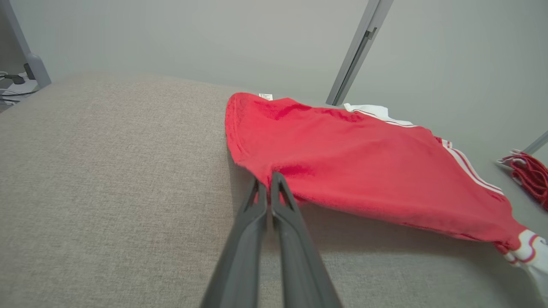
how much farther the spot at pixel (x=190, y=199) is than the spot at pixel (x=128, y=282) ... 5.6 centimeters
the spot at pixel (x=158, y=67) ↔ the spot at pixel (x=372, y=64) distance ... 69.2 centimeters
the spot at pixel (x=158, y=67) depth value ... 65.0 centimeters
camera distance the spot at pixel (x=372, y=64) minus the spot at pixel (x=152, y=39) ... 9.4 centimeters
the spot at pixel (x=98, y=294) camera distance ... 14.4 centimeters
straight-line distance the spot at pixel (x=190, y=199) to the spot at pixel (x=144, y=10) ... 62.4 centimeters
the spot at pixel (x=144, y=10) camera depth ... 54.8 centimeters
